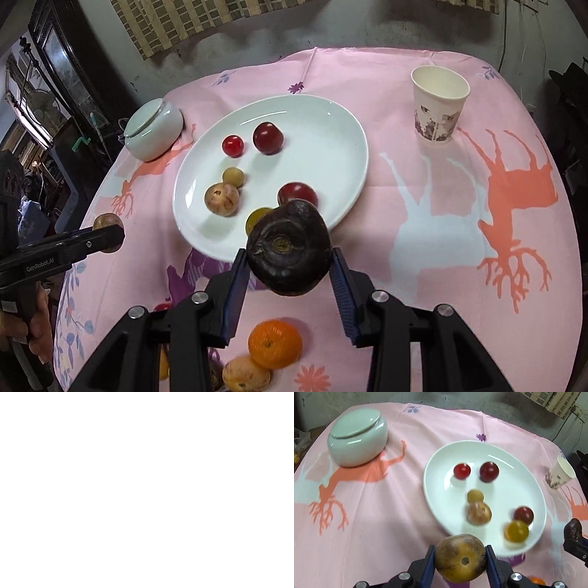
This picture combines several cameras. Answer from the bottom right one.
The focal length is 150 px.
width (the yellow-brown round fruit at (460, 558))	1.5 in
farther item, the white oval plate at (508, 459) vs the yellow-brown round fruit at (460, 558)	The white oval plate
estimated depth of the pale green lidded jar at (357, 437)	7.5 in
